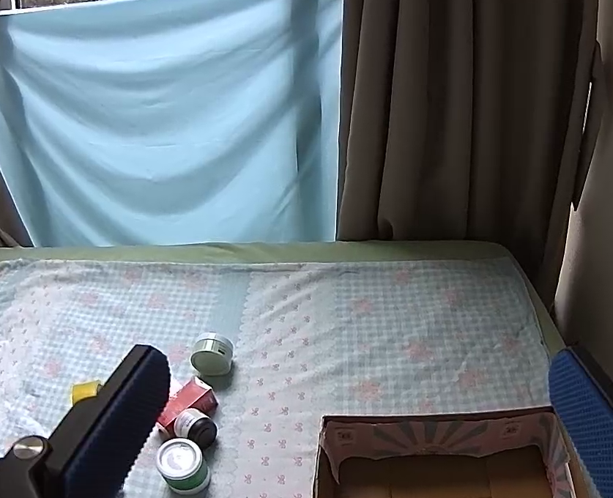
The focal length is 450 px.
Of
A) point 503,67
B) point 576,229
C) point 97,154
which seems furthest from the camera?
point 97,154

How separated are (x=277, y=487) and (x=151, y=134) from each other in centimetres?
96.7

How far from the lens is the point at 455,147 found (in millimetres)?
944

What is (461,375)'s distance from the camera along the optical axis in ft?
2.29

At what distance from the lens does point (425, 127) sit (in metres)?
0.92

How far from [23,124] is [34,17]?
334 millimetres

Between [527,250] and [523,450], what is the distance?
60.2 cm

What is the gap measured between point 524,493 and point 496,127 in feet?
2.49

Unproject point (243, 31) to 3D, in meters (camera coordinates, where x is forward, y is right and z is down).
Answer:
(1.020, -0.168, -0.535)

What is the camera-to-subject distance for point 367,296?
0.89 metres

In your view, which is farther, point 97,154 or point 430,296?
point 97,154

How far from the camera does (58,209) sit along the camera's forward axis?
132.6 cm

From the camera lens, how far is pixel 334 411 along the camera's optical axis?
672mm

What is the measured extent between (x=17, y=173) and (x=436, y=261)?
1318 millimetres

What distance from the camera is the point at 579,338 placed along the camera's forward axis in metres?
0.93

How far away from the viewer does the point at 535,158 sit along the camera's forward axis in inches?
35.52

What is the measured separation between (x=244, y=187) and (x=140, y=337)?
0.56m

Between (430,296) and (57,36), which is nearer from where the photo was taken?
(430,296)

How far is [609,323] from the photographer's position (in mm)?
791

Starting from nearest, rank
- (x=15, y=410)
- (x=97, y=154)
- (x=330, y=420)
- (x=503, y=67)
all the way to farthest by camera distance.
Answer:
(x=330, y=420) → (x=15, y=410) → (x=503, y=67) → (x=97, y=154)

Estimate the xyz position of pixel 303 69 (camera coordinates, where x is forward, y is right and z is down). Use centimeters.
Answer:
(106.5, -1.4, -44.7)

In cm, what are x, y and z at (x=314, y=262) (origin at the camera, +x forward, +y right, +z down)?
(97.7, 1.7, 2.9)

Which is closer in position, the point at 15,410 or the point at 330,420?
the point at 330,420
